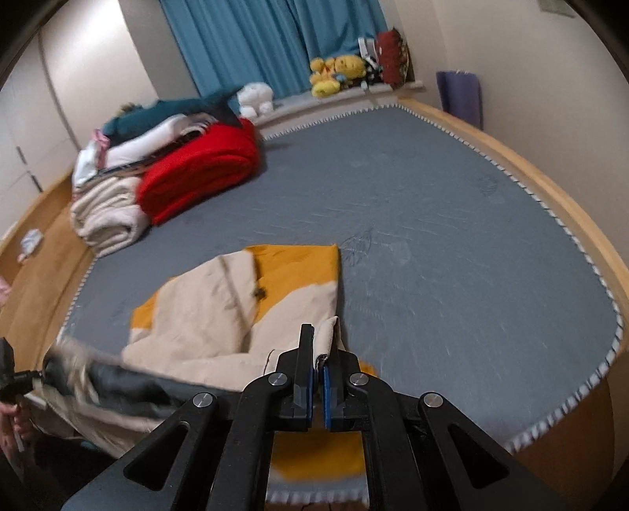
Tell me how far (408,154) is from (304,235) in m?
0.457

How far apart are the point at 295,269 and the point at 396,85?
4.057ft

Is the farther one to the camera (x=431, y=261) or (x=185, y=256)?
(x=185, y=256)

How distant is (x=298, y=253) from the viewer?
50.3cm

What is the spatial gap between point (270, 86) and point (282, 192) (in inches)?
55.28

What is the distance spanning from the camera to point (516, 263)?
1.097 feet

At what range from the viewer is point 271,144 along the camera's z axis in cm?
114.2

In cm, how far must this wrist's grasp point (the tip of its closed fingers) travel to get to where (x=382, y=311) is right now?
27.5

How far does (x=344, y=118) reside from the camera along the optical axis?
1.129 m

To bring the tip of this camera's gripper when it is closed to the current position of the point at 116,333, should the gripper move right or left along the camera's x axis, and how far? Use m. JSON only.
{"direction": "left", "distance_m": 0.636}

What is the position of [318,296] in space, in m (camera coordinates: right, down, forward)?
(0.004, 0.051, 0.390)

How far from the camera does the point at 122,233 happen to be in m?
0.908

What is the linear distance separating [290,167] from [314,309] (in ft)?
2.165

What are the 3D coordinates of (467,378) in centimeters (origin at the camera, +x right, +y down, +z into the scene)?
(21.0, 15.7, 25.9)

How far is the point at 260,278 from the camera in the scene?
0.486 metres

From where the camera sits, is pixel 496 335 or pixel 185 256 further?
pixel 185 256

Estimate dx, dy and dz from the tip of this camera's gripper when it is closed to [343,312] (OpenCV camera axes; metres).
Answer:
(0.045, 0.043, 0.273)

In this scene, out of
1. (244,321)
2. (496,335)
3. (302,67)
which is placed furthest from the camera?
(302,67)

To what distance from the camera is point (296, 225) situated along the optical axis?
23.80 inches

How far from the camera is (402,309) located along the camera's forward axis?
14.49 inches

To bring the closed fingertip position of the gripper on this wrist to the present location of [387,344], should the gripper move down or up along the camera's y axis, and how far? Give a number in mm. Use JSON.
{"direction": "down", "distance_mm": 82}

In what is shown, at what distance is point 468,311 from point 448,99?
3.739 feet

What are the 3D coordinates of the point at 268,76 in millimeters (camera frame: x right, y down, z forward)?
(-362, -1461, 1423)

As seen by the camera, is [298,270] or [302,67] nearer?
[298,270]

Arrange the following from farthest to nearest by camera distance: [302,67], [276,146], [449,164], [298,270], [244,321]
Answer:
[302,67] → [276,146] → [449,164] → [298,270] → [244,321]

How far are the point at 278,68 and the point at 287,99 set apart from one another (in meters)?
0.356

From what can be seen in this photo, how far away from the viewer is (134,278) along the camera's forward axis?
0.723m
